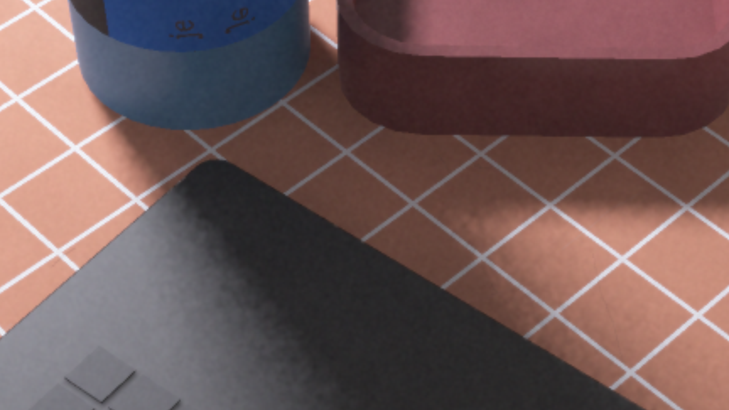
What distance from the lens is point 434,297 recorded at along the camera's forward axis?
66.8 centimetres

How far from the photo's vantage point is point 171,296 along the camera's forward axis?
0.670 m

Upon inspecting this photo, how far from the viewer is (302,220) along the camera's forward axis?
691 millimetres

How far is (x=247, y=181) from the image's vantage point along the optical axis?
70.3cm
